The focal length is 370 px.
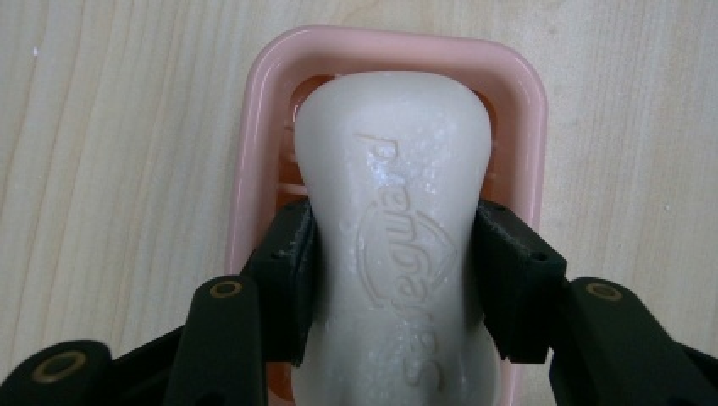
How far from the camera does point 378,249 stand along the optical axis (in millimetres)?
73

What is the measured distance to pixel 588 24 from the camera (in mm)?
132

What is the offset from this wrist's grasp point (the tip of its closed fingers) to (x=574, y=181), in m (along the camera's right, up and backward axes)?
(0.069, 0.015, -0.019)

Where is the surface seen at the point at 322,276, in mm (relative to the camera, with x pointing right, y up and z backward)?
(-8, -16, -79)

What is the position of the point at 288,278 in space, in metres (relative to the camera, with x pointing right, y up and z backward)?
(-0.013, -0.014, -0.068)

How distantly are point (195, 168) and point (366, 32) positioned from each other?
0.080 m

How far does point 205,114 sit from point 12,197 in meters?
0.082

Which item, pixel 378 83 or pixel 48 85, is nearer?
pixel 378 83

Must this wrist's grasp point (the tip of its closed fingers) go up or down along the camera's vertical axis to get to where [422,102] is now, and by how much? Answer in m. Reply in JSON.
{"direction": "up", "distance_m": 0.028}

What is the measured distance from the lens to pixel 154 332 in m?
0.137

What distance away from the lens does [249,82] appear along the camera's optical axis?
4.18 inches

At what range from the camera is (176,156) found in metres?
0.137

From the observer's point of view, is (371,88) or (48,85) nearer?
(371,88)

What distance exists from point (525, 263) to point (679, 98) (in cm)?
11.8

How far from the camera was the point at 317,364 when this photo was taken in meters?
0.075

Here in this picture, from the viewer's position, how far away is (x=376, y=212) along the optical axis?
2.90 inches

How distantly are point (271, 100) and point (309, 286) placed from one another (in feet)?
0.191

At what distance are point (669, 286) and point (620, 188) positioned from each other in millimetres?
40

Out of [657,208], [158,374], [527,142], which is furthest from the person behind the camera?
[657,208]

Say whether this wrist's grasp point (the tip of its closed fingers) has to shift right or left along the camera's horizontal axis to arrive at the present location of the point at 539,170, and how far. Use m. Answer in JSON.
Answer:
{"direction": "right", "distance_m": 0.041}

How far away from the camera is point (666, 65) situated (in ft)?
0.432

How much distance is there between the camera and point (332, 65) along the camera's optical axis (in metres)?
0.108

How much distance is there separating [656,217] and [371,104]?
12.1 cm

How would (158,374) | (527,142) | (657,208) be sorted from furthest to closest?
(657,208) → (527,142) → (158,374)

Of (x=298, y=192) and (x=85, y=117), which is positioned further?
(x=85, y=117)

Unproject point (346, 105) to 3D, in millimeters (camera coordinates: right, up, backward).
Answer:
(-3, 20, -77)

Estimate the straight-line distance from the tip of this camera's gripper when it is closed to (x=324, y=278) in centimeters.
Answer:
4.0
